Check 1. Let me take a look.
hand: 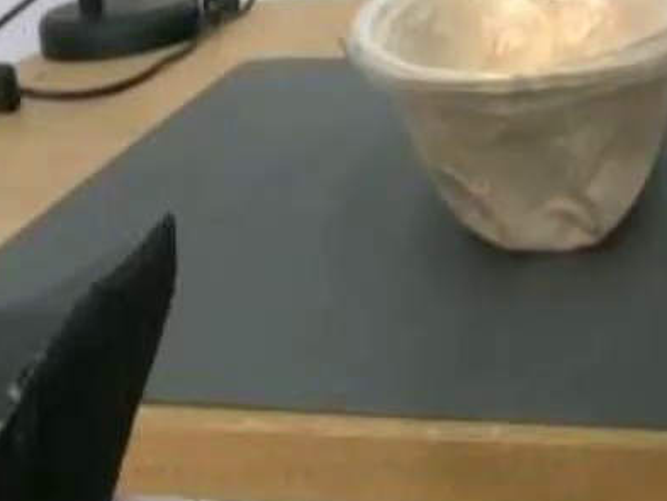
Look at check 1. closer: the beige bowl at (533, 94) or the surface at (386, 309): beige bowl at (533, 94)
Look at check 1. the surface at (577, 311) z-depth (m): 0.296
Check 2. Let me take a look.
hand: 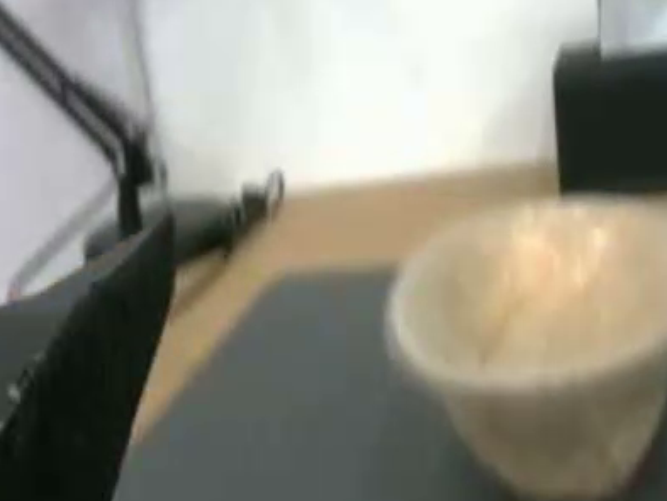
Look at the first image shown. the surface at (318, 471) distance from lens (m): 0.273
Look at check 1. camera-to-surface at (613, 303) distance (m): 0.297
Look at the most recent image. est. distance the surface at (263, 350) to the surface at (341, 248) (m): 0.187
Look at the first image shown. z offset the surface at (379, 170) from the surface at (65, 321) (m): 0.331
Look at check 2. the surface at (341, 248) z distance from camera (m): 0.748
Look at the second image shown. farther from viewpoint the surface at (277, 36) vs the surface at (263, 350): surface at (277, 36)
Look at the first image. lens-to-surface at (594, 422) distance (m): 0.246
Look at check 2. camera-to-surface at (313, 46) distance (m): 0.938
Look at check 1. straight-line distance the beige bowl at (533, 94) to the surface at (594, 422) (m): 0.079
